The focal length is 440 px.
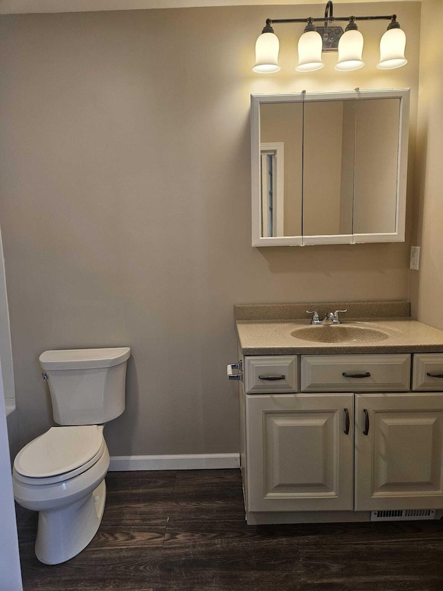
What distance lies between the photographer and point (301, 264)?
2410 mm

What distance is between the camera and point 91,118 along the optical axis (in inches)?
90.2

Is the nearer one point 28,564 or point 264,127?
point 28,564

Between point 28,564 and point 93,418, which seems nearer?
point 28,564

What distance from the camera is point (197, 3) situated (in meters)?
2.17

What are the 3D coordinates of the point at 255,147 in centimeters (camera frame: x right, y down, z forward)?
(17, -74, 224)

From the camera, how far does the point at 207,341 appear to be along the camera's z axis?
2.47m

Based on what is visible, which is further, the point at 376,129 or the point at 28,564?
the point at 376,129

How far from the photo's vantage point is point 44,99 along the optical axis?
227 centimetres

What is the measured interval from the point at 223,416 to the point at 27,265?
1.37 m

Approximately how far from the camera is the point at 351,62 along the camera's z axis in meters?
2.12

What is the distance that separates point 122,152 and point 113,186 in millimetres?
177

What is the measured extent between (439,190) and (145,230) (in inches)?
57.8

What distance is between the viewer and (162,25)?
7.32 ft

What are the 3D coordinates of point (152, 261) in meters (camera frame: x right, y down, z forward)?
(-0.37, -0.18, 2.40)

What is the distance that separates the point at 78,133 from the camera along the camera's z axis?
230 centimetres

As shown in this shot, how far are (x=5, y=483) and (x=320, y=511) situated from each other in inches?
58.5

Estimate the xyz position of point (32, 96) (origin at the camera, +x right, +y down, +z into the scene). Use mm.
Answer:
(-966, -1014, 2268)

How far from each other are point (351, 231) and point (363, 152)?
15.6 inches

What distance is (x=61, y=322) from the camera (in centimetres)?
245

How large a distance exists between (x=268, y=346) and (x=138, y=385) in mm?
940
